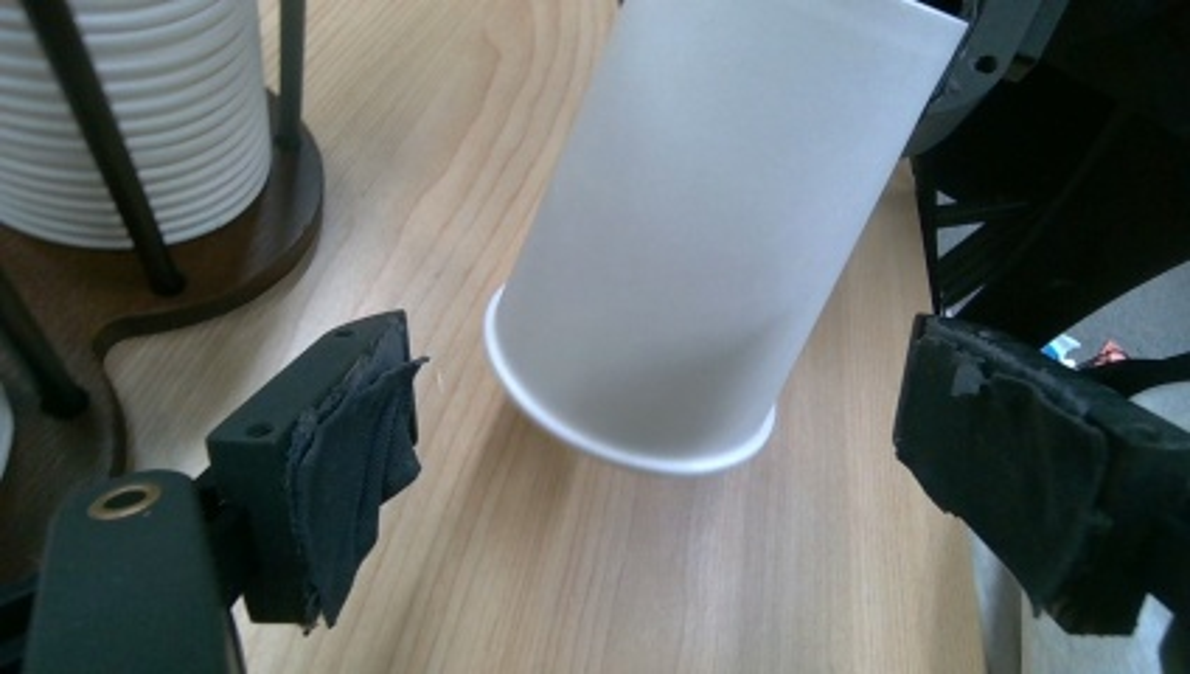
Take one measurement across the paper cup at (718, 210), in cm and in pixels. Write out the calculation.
Physical size ≈ 5.9 cm
Edge pixels: (570, 138), (840, 269)
Apparent size = √((840 − 570)² + (269 − 138)²) = 300 px
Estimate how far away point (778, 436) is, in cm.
22.6
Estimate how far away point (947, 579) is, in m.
0.221
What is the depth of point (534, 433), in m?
0.191
